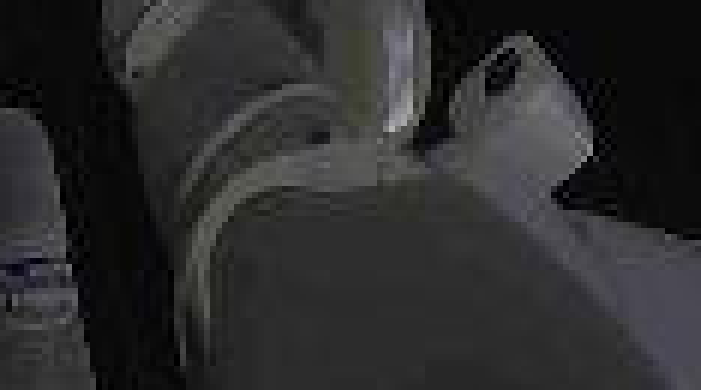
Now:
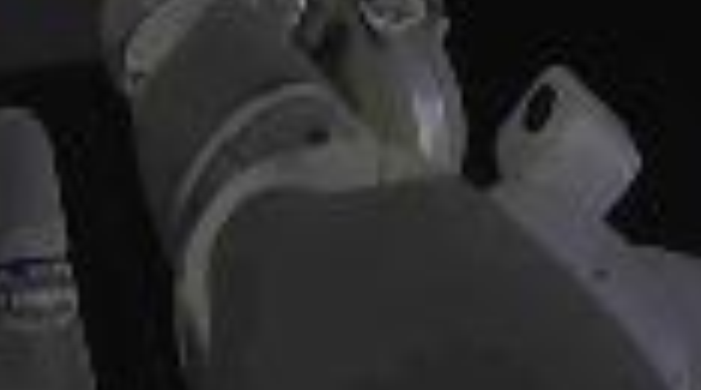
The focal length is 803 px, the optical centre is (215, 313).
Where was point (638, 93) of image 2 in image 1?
[604, 68]
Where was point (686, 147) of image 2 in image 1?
[654, 112]
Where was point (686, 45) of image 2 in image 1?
[659, 11]
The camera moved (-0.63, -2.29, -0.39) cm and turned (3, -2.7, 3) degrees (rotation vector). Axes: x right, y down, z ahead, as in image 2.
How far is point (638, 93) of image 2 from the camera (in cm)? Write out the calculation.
In image 1: (604, 68)
Lens distortion: too large to triangulate
Estimated depth ≈ 125.6 cm
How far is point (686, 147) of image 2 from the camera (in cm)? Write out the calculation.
In image 1: (654, 112)
Lens distortion: too large to triangulate
Estimated depth ≈ 122.3 cm
